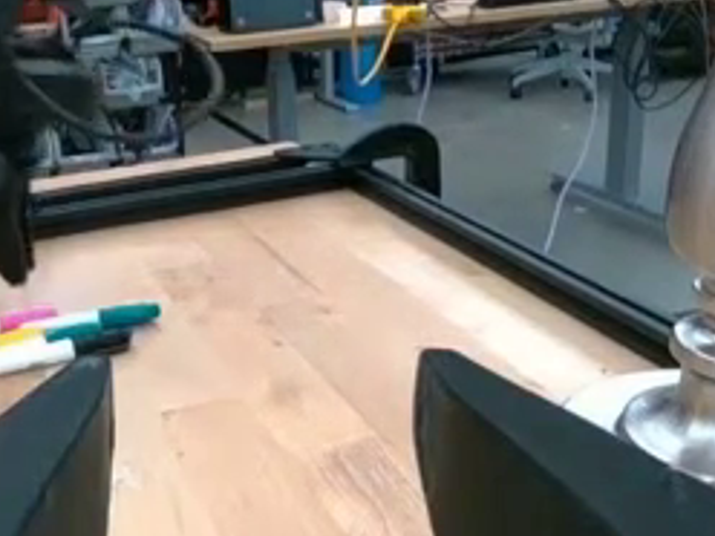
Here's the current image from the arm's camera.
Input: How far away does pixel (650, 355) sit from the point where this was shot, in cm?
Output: 50.8 centimeters
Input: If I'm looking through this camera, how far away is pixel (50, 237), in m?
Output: 0.695 meters
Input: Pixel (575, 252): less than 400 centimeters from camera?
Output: yes
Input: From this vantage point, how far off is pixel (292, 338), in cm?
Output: 53.4 centimeters
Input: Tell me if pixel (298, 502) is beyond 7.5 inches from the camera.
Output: yes
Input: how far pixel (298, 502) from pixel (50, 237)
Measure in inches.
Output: 15.3 inches
